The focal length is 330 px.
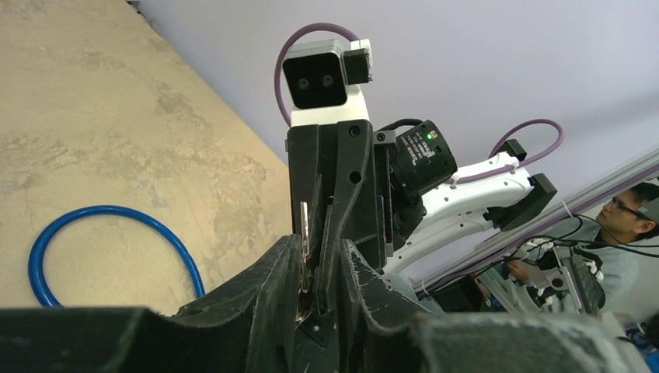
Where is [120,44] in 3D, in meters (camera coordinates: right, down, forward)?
(-0.435, -0.294, 0.671)

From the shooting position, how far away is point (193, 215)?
21.75 inches

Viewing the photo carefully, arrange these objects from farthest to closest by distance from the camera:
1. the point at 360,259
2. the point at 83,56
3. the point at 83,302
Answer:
the point at 83,56, the point at 83,302, the point at 360,259

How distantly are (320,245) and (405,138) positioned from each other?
0.530 ft

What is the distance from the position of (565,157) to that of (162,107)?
826 mm

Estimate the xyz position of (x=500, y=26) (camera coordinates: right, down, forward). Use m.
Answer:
(0.316, -0.311, 0.632)

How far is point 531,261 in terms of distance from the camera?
837mm

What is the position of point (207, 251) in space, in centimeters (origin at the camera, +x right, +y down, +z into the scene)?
(-20.3, 9.9, 53.0)

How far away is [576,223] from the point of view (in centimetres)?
73.2

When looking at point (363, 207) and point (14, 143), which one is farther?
point (14, 143)

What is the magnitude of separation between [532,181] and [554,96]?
1.081 feet

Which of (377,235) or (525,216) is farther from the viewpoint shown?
(525,216)

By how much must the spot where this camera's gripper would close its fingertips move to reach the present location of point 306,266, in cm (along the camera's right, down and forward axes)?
(-0.6, 1.4, 1.8)

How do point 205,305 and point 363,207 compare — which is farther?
point 363,207

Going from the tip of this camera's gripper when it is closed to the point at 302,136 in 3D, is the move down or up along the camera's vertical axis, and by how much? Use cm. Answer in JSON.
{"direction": "up", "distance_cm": 6.0}

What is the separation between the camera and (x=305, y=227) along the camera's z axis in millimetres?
184

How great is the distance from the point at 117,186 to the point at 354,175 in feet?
1.424

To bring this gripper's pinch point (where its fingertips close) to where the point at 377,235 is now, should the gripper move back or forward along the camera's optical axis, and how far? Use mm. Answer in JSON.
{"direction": "forward", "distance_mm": 68}

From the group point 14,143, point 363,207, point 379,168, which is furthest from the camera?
point 14,143

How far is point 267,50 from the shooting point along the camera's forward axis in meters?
0.780

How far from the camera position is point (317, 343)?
1.855 feet

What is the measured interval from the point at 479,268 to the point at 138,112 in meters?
0.823

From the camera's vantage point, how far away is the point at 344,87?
23.9 cm

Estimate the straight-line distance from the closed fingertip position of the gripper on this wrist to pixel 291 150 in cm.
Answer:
9.2

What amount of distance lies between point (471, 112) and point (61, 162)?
722mm

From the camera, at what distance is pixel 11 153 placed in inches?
16.26

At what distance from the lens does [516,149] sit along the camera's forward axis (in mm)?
460
